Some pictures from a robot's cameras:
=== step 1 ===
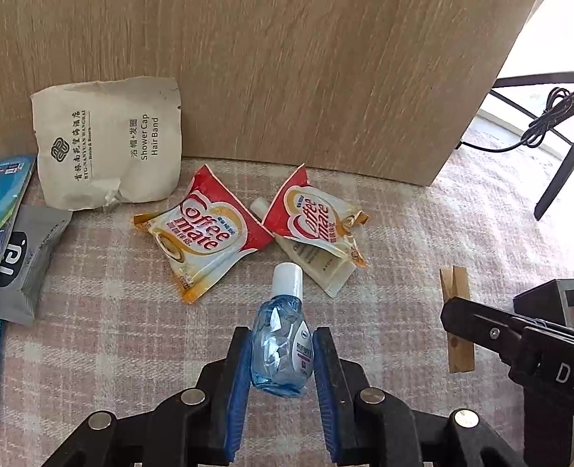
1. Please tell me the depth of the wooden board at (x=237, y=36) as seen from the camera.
About 13.3 centimetres
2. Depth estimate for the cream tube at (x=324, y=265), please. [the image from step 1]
About 17.5 centimetres
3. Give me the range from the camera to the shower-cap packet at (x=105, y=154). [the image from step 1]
About 15.2 centimetres
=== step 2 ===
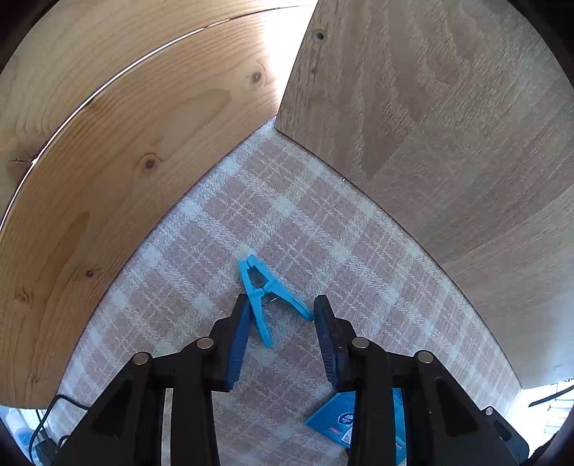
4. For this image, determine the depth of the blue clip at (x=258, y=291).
About 10.6 centimetres
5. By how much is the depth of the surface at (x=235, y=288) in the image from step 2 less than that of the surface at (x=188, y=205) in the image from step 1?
5.8 centimetres
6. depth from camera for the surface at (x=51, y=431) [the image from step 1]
About 10.5 centimetres
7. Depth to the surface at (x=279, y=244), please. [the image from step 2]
About 12.2 centimetres
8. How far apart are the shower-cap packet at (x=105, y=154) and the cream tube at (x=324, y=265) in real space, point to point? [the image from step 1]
About 14.1 centimetres
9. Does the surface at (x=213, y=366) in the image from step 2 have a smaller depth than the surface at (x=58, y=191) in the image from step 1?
Yes
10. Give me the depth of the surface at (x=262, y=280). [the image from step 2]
About 11.6 centimetres
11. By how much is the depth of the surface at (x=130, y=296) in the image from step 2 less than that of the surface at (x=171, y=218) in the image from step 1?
6.1 centimetres
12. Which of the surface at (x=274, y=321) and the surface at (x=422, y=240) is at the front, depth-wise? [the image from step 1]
The surface at (x=274, y=321)
